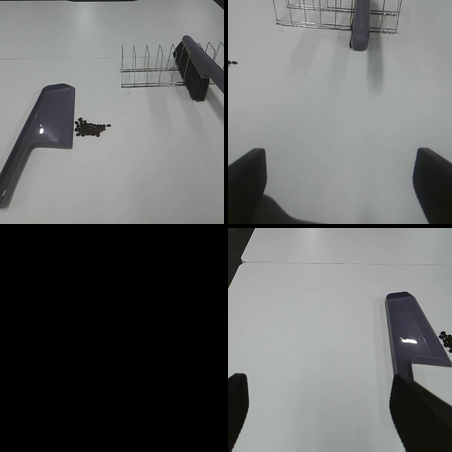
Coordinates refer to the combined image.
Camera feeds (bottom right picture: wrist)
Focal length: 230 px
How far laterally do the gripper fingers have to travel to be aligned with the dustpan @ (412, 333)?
18.7 centimetres to the right
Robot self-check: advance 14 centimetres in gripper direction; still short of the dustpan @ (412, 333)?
yes
